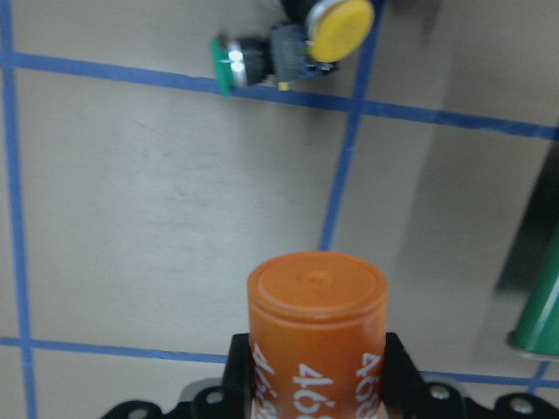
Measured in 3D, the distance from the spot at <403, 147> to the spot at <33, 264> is 12.4 inches.
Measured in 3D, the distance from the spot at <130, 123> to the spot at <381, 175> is 7.6 inches.
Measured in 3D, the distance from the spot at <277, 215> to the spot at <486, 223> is 6.7 inches.
